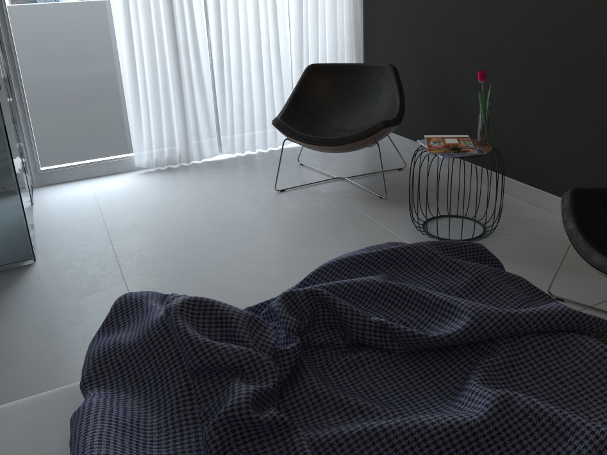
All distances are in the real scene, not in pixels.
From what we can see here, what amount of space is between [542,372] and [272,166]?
305 cm

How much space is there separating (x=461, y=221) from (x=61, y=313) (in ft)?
6.38

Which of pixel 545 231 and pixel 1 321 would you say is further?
pixel 545 231

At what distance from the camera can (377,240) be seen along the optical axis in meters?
2.80

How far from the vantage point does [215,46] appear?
3865mm

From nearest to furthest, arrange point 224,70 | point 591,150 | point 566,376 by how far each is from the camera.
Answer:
point 566,376, point 591,150, point 224,70

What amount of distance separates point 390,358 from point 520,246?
5.89ft

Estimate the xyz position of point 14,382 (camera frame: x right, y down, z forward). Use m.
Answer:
(-0.97, 0.52, 1.95)

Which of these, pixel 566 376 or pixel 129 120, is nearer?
pixel 566 376

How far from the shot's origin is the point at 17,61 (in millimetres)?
3446

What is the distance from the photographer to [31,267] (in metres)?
2.71

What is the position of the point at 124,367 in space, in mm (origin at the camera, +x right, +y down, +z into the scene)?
(-336, 261, 1089)

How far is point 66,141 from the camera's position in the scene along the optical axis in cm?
379

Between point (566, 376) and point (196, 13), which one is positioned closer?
point (566, 376)

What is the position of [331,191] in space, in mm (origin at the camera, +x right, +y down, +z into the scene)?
(171, -217, 3436)

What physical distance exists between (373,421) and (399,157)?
10.4 feet

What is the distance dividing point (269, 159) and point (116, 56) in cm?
126

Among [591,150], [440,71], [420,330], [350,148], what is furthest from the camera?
[440,71]

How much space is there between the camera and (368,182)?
11.7ft

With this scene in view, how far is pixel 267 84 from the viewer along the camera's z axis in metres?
4.13

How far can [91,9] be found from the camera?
3549 mm

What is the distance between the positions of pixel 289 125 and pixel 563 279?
1778mm

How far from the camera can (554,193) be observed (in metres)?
2.96
